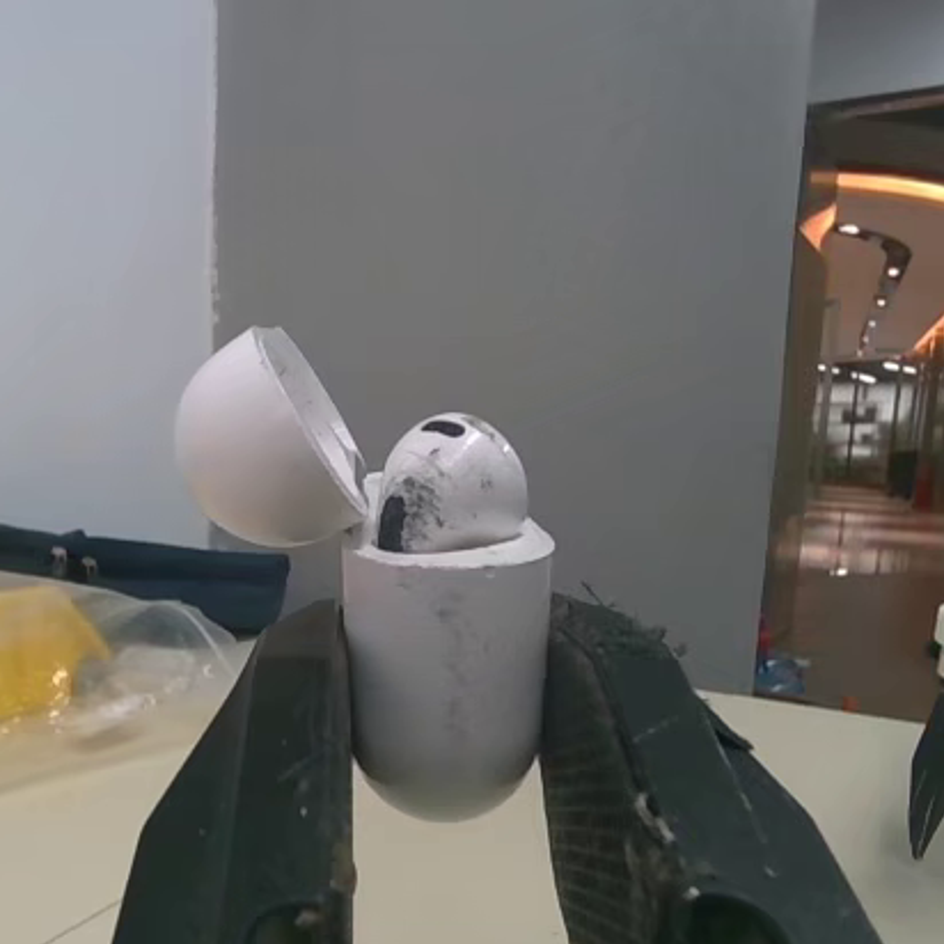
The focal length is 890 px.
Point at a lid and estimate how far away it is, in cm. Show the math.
Position in the image: (266, 452)
Endpoints: (214, 359), (313, 542)
Size in the image = √((313 - 214)² + (542 - 359)²) = 208 px
Real size ≈ 2.0 cm
Distance from the camera = focal length · real size / size in the image = 890 · 2.0 / 208 = 8.6 cm
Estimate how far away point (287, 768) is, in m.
0.066
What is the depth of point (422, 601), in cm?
7.9
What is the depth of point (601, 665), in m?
0.076
